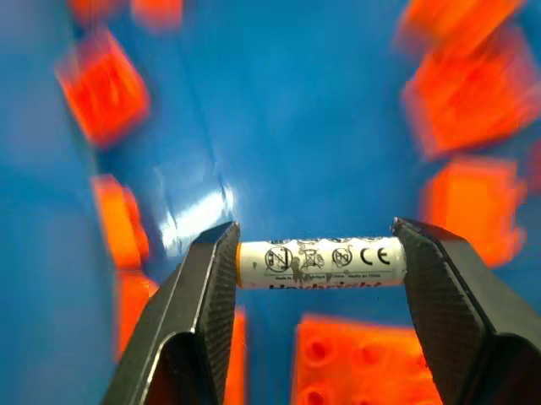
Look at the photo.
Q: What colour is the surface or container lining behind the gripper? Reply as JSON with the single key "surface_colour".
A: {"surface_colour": "blue"}
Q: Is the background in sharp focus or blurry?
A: The background is blurry.
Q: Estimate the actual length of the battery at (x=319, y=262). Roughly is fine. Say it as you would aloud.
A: forty-seven millimetres
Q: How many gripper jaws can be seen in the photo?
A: There are two gripper jaws in view.
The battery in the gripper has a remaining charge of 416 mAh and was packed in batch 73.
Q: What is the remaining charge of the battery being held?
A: The battery has a remaining charge of 416 mAh.
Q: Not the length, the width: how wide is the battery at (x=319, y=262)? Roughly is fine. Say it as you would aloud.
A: fourteen millimetres
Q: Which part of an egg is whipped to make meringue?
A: The egg white
